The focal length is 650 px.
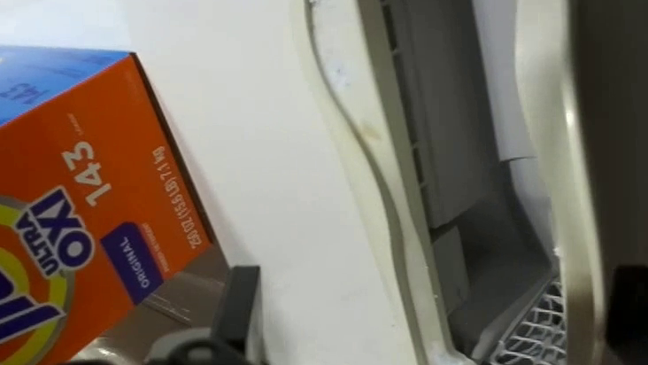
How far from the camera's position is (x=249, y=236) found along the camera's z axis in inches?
18.98

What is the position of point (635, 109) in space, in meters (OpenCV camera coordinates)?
(0.111, -0.026, 0.235)

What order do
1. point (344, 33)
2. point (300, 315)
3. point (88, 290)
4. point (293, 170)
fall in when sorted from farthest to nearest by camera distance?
point (300, 315) > point (88, 290) > point (293, 170) > point (344, 33)

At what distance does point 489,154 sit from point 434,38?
3.86 inches

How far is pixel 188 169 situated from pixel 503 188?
226 mm

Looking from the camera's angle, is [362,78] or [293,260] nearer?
[362,78]

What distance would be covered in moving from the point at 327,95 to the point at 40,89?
20.6 centimetres

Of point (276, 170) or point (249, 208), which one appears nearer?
point (276, 170)

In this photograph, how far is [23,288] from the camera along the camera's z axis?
1.300 ft

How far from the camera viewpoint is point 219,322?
0.423 feet

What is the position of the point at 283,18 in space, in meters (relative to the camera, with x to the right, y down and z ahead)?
(-0.020, -0.082, 0.326)

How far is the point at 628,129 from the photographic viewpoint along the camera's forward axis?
241mm

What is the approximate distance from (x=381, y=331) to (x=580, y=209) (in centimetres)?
29.6

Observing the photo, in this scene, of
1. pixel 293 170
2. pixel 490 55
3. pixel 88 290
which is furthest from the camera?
pixel 88 290

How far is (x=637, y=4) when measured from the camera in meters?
0.21

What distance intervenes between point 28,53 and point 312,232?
0.27m

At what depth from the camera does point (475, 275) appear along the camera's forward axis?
1.440 ft

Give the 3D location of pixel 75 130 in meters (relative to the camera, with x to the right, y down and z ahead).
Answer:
(-0.157, -0.033, 0.410)

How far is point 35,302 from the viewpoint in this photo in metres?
0.41

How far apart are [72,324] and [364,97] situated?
0.836 ft

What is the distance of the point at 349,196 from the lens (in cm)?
37.4

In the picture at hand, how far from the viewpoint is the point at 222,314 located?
0.13 meters
